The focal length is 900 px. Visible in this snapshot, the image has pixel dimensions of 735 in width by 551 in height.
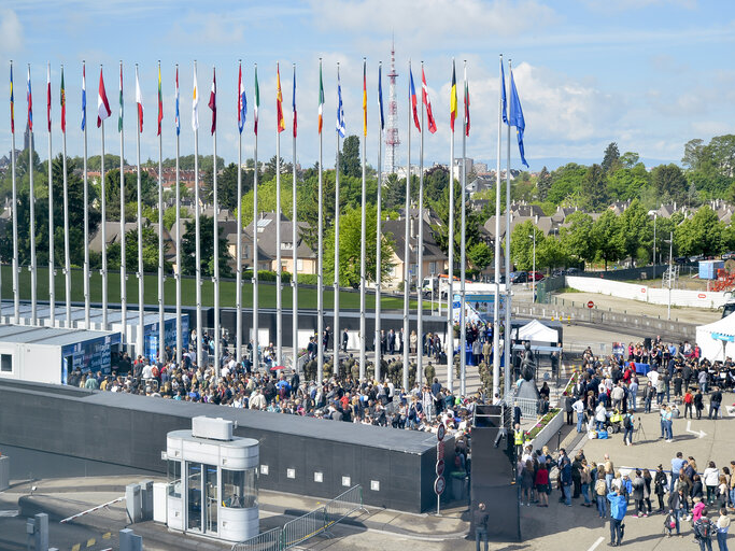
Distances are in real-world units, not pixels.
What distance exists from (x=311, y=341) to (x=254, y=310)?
3169 millimetres

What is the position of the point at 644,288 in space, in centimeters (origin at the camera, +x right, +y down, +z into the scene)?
(2321, 113, 7609)

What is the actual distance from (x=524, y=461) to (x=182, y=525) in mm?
8215

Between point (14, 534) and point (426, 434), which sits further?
point (426, 434)

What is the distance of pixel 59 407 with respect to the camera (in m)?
23.6

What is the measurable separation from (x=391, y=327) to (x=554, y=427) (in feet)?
50.2

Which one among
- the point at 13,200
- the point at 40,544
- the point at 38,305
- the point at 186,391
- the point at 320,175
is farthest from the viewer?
the point at 38,305

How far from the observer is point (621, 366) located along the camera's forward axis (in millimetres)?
33035

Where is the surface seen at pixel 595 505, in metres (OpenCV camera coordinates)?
(5.34, 5.38, 21.19)

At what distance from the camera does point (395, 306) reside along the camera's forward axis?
6048 cm

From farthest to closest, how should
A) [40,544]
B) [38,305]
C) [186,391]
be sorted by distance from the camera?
[38,305]
[186,391]
[40,544]

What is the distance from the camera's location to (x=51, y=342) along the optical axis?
1253 inches

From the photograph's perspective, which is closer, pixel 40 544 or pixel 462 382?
pixel 40 544

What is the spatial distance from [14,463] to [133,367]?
10.1 metres

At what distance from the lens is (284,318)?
42.9m

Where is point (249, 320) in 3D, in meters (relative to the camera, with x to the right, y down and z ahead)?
(-5.61, 2.12, 42.63)

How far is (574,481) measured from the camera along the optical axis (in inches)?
857

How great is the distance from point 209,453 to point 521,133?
16.6 metres

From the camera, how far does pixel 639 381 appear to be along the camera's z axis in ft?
116

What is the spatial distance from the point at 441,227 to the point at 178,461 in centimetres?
5311

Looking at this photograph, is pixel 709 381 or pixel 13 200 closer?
pixel 709 381

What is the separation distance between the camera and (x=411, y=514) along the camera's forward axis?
66.3ft

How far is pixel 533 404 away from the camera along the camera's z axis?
28984 mm
